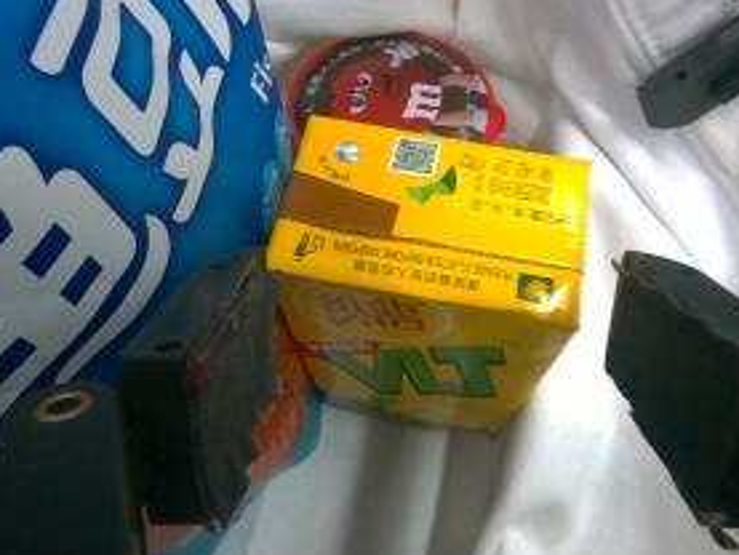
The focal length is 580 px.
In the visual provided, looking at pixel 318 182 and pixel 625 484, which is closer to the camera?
pixel 318 182

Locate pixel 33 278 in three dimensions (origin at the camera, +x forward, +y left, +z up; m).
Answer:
(0.076, 0.043, 0.000)

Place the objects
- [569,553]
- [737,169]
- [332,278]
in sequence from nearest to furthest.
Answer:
[332,278] < [569,553] < [737,169]

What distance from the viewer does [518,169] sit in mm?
123

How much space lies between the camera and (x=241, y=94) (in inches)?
4.62

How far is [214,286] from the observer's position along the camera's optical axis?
0.084 metres

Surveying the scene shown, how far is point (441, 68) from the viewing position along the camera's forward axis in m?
0.181

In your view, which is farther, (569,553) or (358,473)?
(358,473)

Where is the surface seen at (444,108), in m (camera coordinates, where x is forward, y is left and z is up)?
(0.172, -0.023, 0.051)

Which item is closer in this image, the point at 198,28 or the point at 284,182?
the point at 198,28

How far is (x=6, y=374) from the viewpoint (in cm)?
7.1

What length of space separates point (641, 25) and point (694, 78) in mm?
22

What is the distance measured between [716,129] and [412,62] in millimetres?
98

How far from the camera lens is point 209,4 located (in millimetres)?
109

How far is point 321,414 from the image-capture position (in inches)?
8.18

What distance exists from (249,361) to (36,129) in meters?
0.041

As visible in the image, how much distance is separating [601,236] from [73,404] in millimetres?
162

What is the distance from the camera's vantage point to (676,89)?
0.541 feet

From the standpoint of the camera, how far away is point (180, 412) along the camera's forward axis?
0.222 ft

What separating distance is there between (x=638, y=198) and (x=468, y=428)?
95 millimetres

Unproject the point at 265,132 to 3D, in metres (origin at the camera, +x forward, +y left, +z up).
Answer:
(0.127, 0.023, 0.032)

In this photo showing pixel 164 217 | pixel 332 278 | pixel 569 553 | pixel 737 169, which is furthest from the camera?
pixel 737 169

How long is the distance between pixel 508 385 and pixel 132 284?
9.7 centimetres
